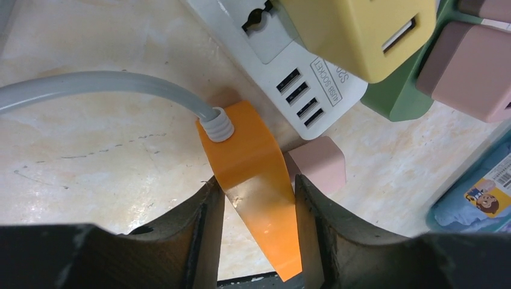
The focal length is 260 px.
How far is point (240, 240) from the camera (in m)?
0.241
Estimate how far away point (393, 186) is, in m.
0.330
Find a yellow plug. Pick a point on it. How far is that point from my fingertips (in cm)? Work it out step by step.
Where the fingertips would meet: at (259, 178), depth ≈ 14.9 cm
Yellow plug: at (366, 34), depth ≈ 6.4 cm
Forward = object depth - fingertip depth = 6.4 - 14.9 = -8.5 cm
Right of the fingertips ≈ 2.7 cm
Down from the fingertips ≈ -4.7 cm
Straight-line distance = sqrt(forward^2 + right^2 + down^2) = sqrt((-8.5)^2 + 2.7^2 + (-4.7)^2) = 10.1 cm
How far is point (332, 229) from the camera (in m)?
0.070
